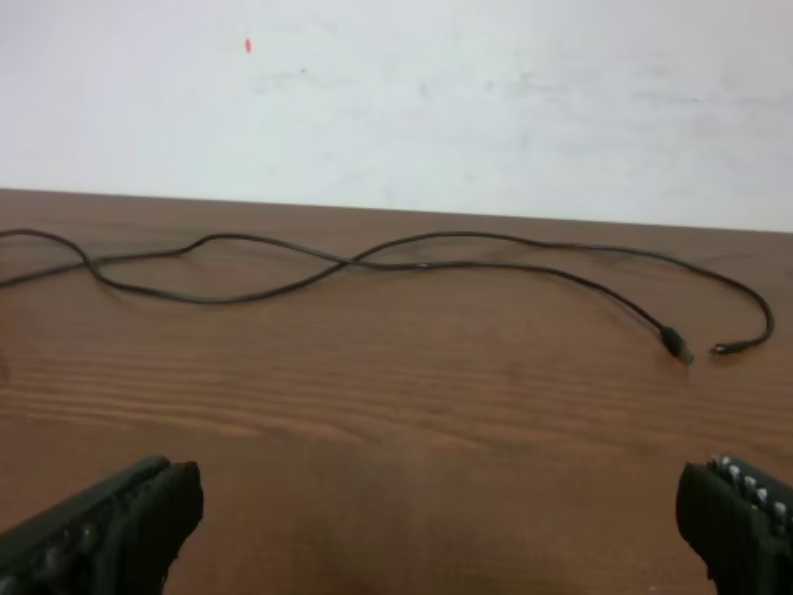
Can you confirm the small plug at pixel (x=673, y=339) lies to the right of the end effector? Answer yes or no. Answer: Yes
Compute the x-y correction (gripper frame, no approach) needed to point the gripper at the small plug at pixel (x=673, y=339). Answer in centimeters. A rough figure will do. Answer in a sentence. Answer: The sideways and vertical offset from the gripper's axis to the small plug at pixel (x=673, y=339) is 17 centimeters to the right and 13 centimeters down.
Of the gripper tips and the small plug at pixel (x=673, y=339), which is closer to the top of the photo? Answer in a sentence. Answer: The small plug at pixel (x=673, y=339) is nearer the top of the photo than the gripper tips.
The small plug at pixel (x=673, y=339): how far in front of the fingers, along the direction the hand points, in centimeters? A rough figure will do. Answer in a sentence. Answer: Measured along the approach axis, the fingertips are short of the small plug at pixel (x=673, y=339) by 28 centimeters.
